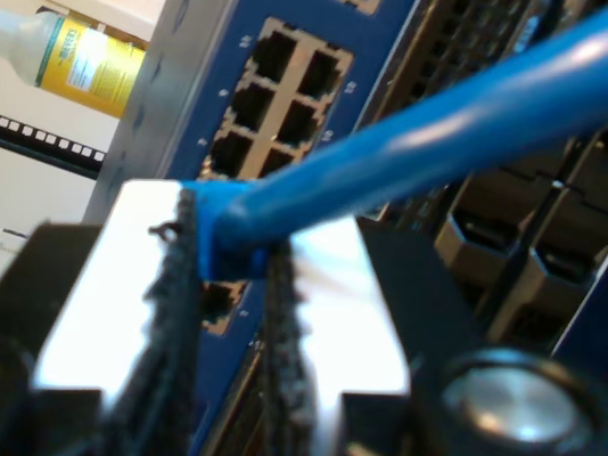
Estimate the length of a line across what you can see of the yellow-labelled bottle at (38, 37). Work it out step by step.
Actual span ≈ 6.7 cm
Edge pixels: (22, 79), (48, 12)
Span in pixels = √((48 − 22)² + (79 − 12)²) = 72 px
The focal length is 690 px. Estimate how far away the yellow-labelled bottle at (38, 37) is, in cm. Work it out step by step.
Depth = focal length × actual span ÷ span in pixels = 690 × 6.7 ÷ 72 = 64.2 cm
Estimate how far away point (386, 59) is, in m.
0.19
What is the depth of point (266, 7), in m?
0.18
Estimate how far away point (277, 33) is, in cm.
18.3
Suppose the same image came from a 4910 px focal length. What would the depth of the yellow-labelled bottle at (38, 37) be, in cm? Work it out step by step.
Depth = focal length × actual span ÷ span in pixels = 4910 × 6.7 ÷ 72 = 456.9 cm
